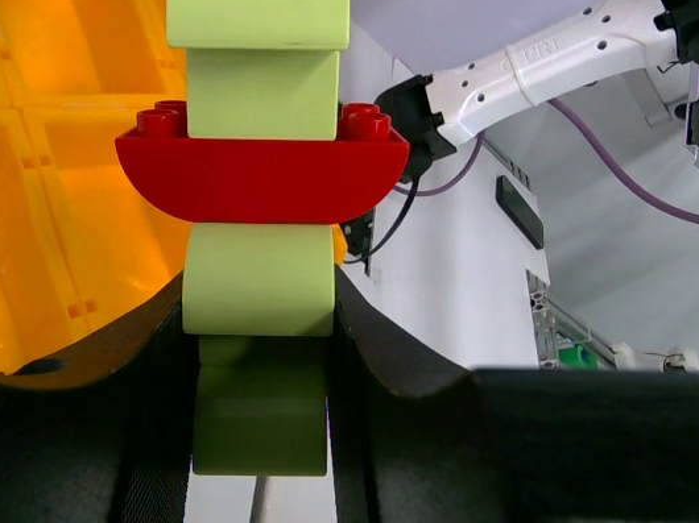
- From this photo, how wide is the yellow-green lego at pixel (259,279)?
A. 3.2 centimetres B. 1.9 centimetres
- A.
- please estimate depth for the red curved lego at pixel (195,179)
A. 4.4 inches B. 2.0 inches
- A.
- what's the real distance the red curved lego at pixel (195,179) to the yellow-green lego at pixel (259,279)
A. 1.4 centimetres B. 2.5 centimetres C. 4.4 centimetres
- B.
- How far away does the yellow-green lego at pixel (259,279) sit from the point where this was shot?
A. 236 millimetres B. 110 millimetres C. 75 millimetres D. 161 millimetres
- B.
